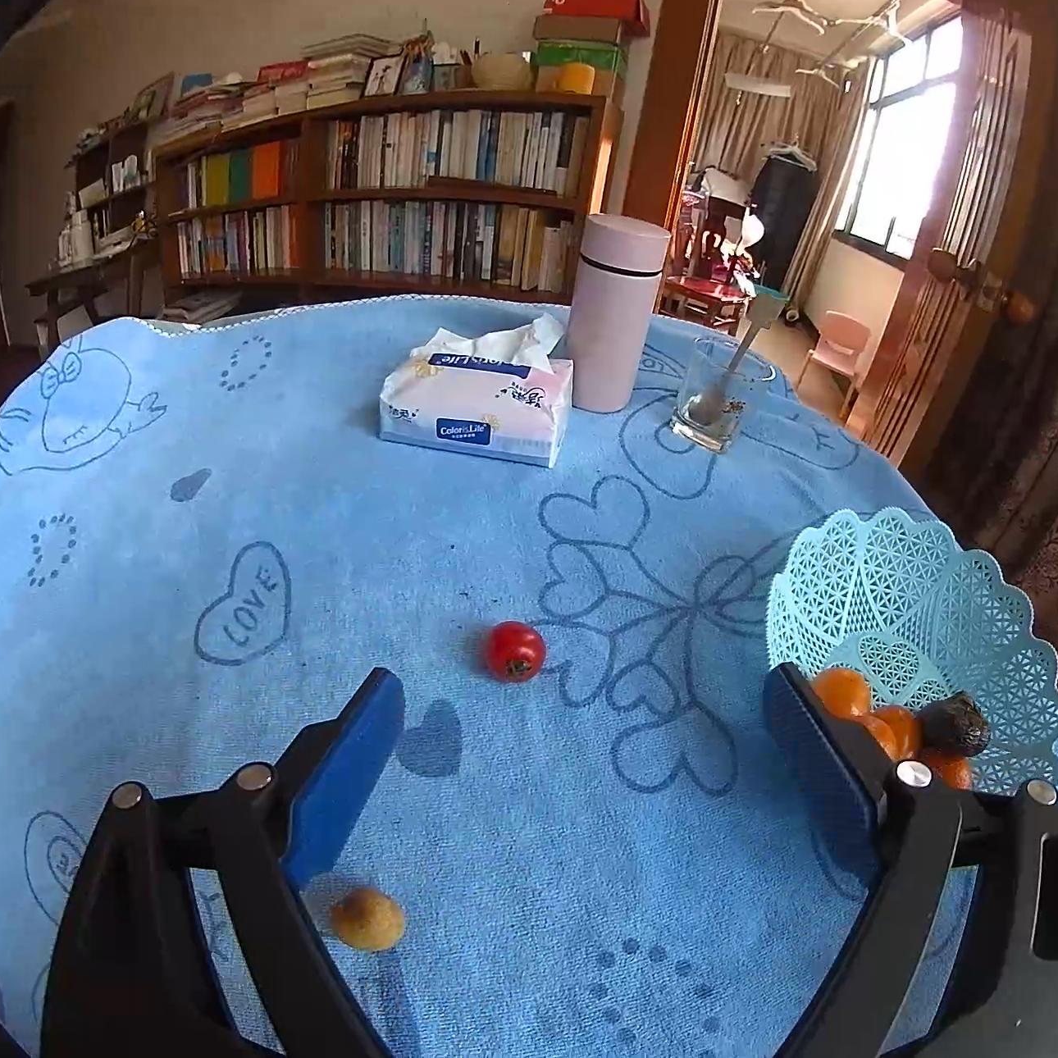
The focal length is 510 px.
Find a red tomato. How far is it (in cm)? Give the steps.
Location: (515, 650)
Edge pixels: (482, 652), (546, 652)
Apparent span = 546 - 482 = 64 px
Real span: about 2.9 cm
Depth = focal length * real span / apparent span = 510 * 2.9 / 64 = 23.1 cm
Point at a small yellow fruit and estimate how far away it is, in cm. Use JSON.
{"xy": [367, 919], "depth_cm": 12.6}
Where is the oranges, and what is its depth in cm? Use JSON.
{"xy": [843, 694], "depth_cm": 21.4}
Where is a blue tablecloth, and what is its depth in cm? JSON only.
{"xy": [179, 690], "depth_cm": 18.0}
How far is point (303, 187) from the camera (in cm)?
103.4
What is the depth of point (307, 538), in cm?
26.4
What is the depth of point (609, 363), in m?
0.39
